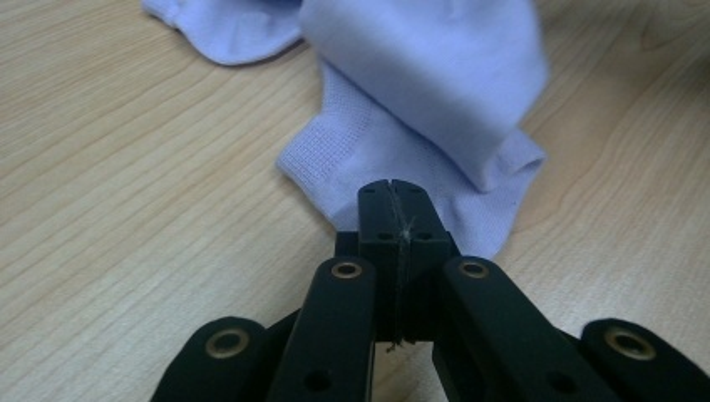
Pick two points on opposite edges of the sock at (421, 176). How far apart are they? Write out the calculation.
Actual size ≈ 6.7 cm
Endpoints: (299, 135), (516, 209)
Size in pixels = √((516 − 299)² + (209 − 135)²) = 229 px
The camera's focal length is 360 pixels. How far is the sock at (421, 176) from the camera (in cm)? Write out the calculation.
Distance = focal length × actual size / size in pixels = 360 × 6.7 / 229 = 10.5 cm
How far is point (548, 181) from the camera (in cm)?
12.3
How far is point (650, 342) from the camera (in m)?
0.056
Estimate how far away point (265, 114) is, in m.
0.135
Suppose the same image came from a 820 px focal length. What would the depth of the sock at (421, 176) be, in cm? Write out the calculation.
Distance = focal length × actual size / size in pixels = 820 × 6.7 / 229 = 24.0 cm
